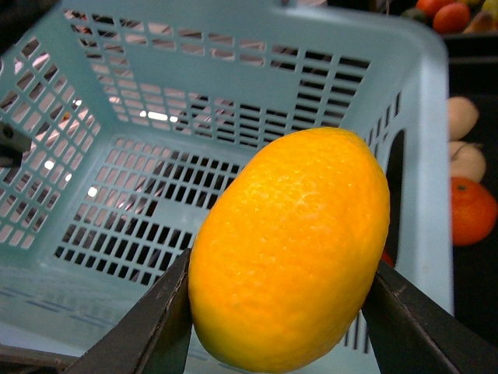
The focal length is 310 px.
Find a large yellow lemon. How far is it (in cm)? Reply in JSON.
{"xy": [292, 245], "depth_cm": 6.9}
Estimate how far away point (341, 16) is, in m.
0.244
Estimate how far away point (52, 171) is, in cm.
35.7
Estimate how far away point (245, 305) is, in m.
0.068
